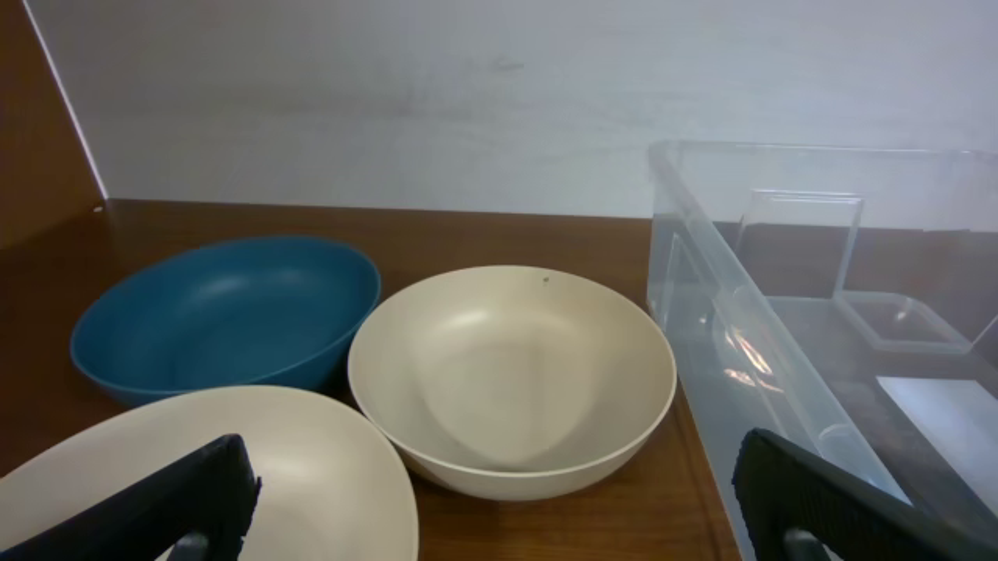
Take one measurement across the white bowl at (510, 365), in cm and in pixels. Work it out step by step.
Real size: about 18.4 cm
Edge pixels: (351, 383), (675, 383)
Size in pixels = 675 - 351 = 324 px
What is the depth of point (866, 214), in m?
0.37
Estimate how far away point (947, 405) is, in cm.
33.7
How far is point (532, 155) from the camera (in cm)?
58.9
